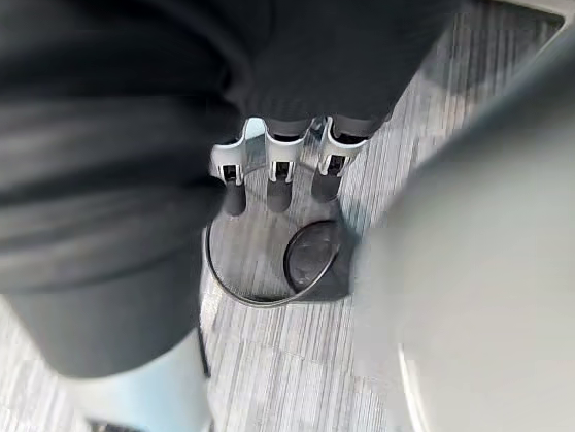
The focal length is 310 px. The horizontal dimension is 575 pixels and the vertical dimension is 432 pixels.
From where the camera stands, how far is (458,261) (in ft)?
0.525

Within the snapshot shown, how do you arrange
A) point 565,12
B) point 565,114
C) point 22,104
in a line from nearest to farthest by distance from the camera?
point 22,104 → point 565,114 → point 565,12

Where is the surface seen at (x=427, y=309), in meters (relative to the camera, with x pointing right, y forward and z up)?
(0.073, 0.170, -0.050)

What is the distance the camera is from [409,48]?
71mm

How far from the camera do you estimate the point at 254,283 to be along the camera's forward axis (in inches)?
27.77

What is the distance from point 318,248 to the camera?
0.664 meters

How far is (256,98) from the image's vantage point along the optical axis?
7.3 cm

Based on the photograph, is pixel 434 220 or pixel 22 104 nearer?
pixel 22 104

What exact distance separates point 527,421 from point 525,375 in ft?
0.059

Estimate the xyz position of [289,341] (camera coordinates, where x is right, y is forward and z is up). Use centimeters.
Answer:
(0.2, 65.2, -26.5)

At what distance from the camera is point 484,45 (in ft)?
2.090

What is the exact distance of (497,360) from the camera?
142mm

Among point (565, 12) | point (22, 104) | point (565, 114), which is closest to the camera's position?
point (22, 104)

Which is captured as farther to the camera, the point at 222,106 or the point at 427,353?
the point at 427,353

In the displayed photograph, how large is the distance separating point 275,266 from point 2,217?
0.656m

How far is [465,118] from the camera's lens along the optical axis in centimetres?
62.4

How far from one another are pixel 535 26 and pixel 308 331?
71.0cm

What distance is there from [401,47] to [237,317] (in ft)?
2.372

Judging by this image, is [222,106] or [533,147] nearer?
[222,106]

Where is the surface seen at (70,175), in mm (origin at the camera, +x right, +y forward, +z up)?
(-32, 43, 6)

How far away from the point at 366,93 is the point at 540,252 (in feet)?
0.365

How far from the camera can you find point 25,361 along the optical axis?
3.672ft
